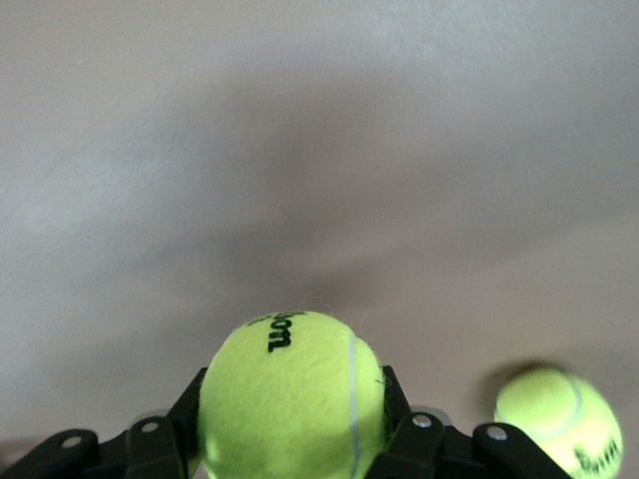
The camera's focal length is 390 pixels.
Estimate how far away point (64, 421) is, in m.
0.348
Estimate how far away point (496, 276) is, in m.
0.244
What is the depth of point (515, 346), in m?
0.264
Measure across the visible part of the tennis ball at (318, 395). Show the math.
True size ~ 5.9 cm
Edges: (200, 395), (383, 395)
Size in the image = 383 - 200 = 183 px
